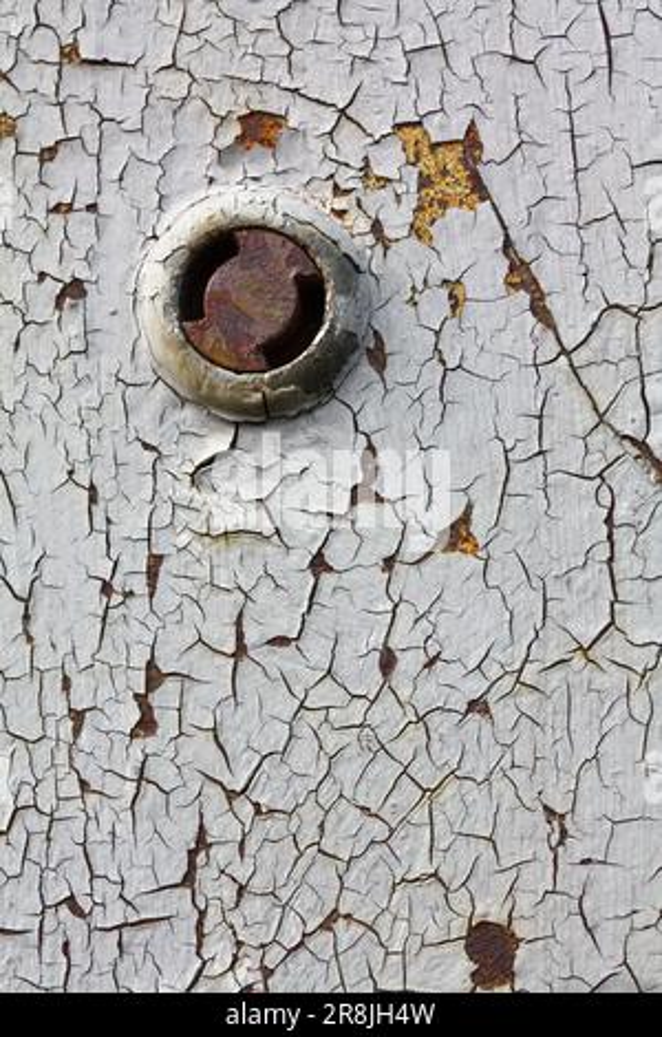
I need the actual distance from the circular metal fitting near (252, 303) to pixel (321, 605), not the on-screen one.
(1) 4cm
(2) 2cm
1
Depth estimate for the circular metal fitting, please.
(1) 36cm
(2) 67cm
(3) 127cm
1
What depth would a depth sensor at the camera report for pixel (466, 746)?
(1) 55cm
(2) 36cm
2
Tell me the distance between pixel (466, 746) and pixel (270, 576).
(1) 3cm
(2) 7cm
1
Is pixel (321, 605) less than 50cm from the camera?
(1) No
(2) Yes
2
